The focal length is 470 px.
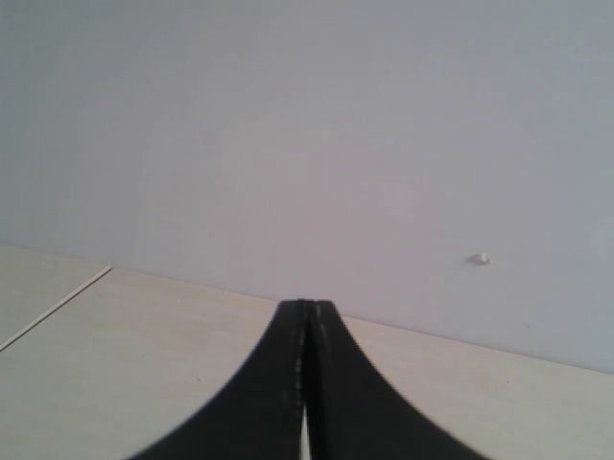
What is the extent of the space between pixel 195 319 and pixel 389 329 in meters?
0.257

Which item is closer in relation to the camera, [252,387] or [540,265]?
[252,387]

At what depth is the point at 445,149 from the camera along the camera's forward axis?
1.769 ft

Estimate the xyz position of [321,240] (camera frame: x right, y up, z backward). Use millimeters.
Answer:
(21, -41, -613)

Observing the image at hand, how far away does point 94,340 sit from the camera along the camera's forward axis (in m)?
0.538

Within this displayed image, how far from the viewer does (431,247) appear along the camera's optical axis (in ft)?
1.927

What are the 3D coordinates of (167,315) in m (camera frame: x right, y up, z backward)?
(-0.176, -0.136, -0.604)

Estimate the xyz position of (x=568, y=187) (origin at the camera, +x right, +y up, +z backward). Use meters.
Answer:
(0.291, 0.024, -0.528)

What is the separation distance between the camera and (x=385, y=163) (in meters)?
0.559

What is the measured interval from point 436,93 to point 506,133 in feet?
0.290

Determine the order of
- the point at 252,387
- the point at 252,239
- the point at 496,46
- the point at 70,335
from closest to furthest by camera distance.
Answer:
the point at 252,387 < the point at 496,46 < the point at 70,335 < the point at 252,239

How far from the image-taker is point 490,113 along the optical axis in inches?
20.27

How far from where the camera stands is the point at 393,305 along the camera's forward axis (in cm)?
62.8

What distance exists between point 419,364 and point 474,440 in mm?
116

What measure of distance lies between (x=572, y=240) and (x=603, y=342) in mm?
147

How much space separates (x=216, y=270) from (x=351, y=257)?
0.637 feet

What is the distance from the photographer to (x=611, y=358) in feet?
1.944

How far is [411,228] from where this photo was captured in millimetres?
583

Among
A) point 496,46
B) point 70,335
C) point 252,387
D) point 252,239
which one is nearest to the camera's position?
point 252,387

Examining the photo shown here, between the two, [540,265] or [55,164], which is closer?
[540,265]

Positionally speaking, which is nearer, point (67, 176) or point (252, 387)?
point (252, 387)

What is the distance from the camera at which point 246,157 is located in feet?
1.942

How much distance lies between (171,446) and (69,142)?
0.658 meters
